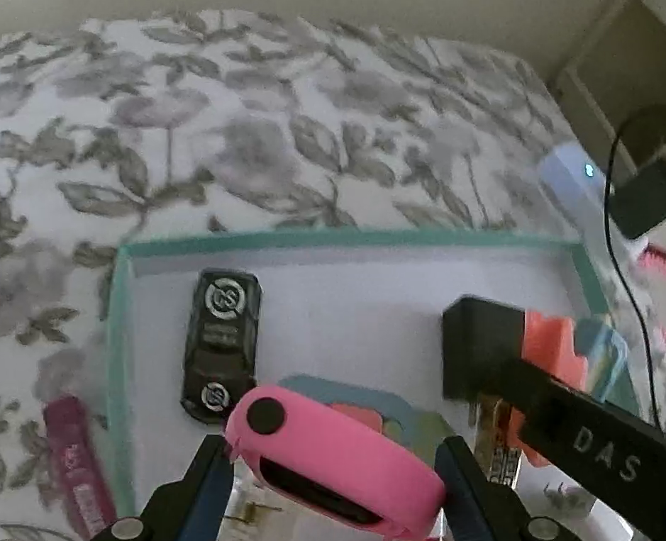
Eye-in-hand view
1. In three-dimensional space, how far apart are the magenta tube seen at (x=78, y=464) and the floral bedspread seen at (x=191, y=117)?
About 22.8 cm.
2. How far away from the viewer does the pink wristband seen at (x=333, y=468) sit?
About 8.0 cm.
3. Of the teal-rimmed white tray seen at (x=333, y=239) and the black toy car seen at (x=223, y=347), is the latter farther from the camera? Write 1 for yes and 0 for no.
0
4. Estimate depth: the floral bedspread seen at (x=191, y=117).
About 27.9 cm.
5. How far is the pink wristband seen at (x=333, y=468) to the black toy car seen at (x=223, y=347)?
About 11.1 cm.
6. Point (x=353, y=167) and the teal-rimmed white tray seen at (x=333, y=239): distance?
About 8.3 cm.
